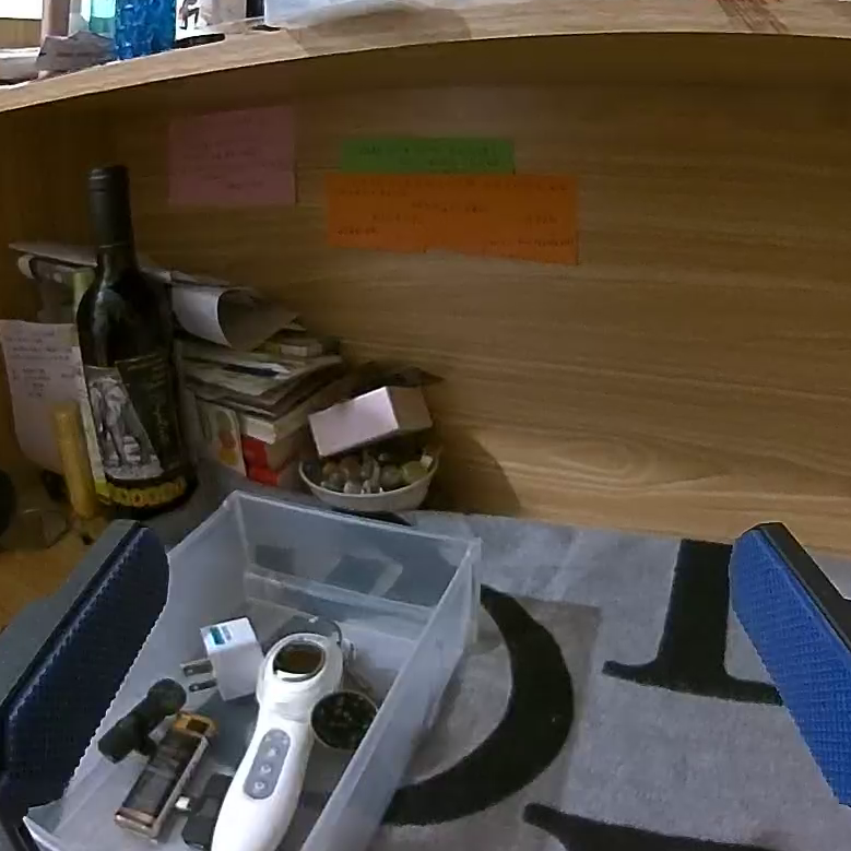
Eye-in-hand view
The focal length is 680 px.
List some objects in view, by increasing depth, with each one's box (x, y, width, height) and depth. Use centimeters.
- small white box: [202, 617, 61, 83]; 32.0 cm
- dark wine bottle: [75, 165, 119, 353]; 44.6 cm
- orange paper note: [327, 173, 251, 91]; 49.3 cm
- small white box: [310, 387, 122, 70]; 49.5 cm
- white bowl: [302, 464, 135, 51]; 50.0 cm

